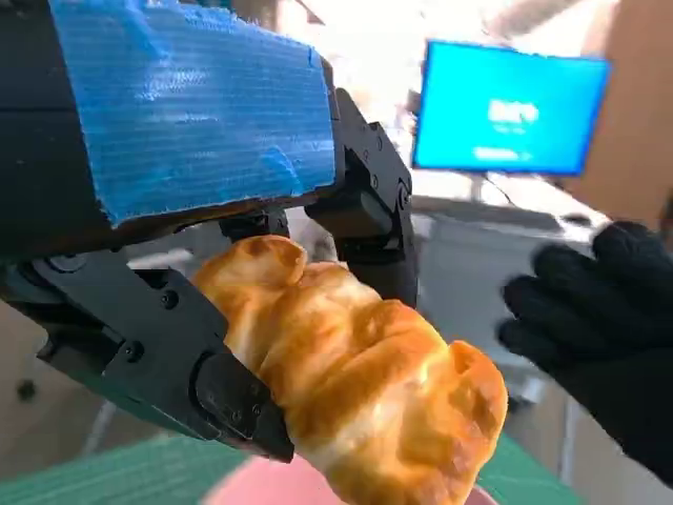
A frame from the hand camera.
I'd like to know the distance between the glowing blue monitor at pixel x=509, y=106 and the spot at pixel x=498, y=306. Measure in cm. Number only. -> 55.7
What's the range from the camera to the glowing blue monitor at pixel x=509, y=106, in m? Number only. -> 1.138
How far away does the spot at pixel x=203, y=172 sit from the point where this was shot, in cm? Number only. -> 6.2
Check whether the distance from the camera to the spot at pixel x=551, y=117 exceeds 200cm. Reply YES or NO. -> NO
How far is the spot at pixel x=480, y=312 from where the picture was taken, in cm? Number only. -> 103.6
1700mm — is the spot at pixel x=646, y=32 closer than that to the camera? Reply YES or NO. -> NO
